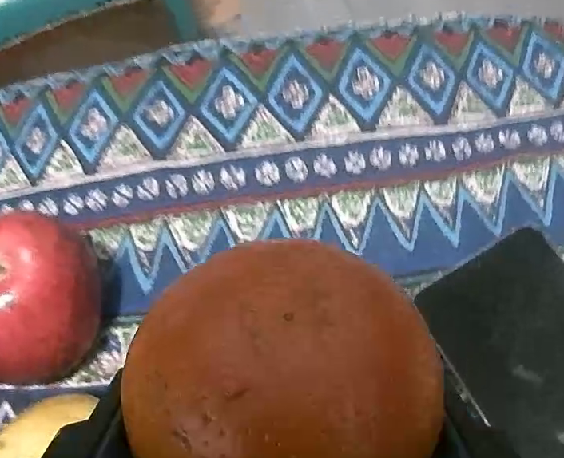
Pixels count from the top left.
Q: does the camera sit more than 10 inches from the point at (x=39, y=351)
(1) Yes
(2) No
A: (2) No
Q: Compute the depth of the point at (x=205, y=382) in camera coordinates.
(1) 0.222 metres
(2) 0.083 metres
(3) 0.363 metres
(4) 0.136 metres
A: (2) 0.083 metres
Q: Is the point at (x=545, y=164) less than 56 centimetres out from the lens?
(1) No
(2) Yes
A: (2) Yes
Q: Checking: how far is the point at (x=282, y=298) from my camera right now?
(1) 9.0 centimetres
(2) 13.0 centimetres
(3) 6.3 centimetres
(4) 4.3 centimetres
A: (1) 9.0 centimetres
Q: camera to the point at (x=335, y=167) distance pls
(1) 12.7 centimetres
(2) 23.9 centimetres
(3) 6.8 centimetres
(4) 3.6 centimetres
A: (2) 23.9 centimetres
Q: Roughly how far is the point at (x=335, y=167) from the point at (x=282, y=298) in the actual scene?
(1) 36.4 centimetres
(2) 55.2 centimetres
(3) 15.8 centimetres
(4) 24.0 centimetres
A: (3) 15.8 centimetres
